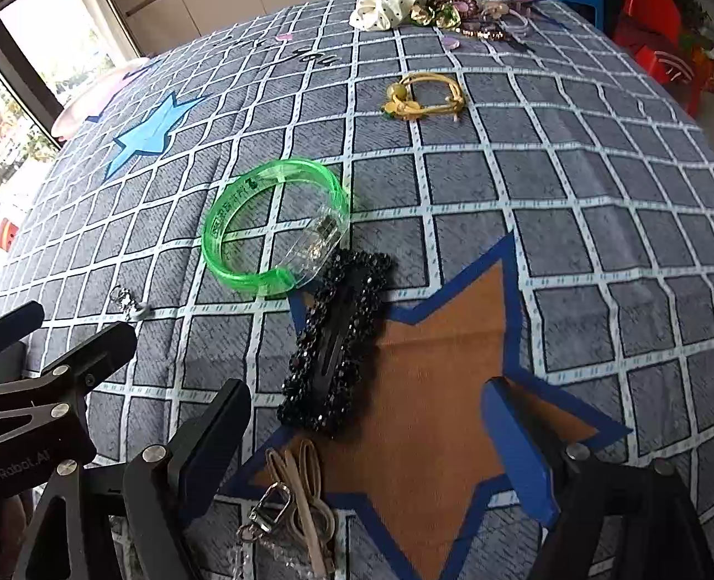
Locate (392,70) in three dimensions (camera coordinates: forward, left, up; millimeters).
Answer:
(222, -26, 169)

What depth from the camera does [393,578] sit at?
3.62 inches

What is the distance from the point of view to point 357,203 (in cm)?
16.8

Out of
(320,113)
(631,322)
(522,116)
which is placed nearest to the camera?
(631,322)

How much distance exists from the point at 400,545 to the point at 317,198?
0.540ft

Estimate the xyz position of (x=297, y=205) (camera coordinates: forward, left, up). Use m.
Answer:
(0.175, 0.032, 0.045)

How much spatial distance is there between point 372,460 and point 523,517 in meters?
0.063

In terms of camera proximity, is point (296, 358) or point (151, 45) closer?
point (296, 358)

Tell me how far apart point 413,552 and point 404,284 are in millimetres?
109

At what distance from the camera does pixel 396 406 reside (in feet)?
0.401

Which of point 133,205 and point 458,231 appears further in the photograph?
point 133,205

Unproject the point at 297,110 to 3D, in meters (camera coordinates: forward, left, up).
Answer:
(0.216, 0.043, 0.128)

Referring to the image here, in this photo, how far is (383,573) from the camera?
0.094m

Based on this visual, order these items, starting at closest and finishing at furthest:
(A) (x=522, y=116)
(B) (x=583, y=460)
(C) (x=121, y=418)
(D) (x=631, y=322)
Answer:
(B) (x=583, y=460) < (D) (x=631, y=322) < (C) (x=121, y=418) < (A) (x=522, y=116)

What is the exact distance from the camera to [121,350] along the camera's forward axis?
12.5 centimetres

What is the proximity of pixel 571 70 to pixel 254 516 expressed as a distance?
1.205 feet

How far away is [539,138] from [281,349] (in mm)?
184

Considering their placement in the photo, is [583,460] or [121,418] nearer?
[583,460]

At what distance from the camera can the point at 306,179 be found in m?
0.180

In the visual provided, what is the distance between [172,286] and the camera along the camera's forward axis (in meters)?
0.167

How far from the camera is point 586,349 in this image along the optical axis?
11.5cm

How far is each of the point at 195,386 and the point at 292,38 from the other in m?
0.355

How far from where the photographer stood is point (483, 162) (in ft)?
0.542
